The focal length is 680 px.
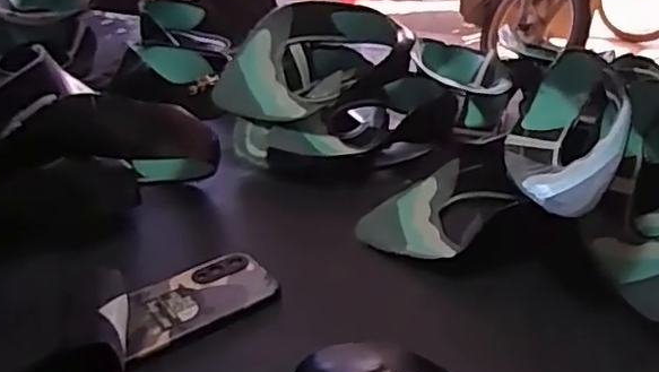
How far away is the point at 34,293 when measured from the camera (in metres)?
0.63

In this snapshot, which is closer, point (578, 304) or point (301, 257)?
point (578, 304)

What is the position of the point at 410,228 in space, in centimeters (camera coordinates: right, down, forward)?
(8.7, 4.5, 71.3)

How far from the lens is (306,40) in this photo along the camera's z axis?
91.5 cm

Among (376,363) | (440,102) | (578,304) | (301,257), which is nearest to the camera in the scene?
(376,363)

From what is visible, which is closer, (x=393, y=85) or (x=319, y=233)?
(x=319, y=233)

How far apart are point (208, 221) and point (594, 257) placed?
403 millimetres

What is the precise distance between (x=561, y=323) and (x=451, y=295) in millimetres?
107

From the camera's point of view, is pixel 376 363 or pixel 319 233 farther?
pixel 319 233

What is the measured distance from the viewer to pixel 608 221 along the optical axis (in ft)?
2.13

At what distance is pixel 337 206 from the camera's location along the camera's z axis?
0.77 m

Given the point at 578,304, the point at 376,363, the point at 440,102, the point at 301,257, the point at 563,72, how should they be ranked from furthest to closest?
the point at 440,102
the point at 563,72
the point at 301,257
the point at 578,304
the point at 376,363

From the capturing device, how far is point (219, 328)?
602 millimetres

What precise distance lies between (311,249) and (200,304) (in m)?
0.13

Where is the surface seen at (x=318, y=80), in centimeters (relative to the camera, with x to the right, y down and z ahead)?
(-1.2, -14.0, 91.3)

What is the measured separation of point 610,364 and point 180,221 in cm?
45.6

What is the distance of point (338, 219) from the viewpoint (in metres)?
0.74

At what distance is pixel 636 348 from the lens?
1.834 feet

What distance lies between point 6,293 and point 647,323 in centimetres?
56.6

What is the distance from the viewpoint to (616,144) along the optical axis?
0.60 meters

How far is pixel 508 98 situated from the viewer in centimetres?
98.3

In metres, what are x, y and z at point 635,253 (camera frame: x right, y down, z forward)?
(0.297, 0.066, 0.618)

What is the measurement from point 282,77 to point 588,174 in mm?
425
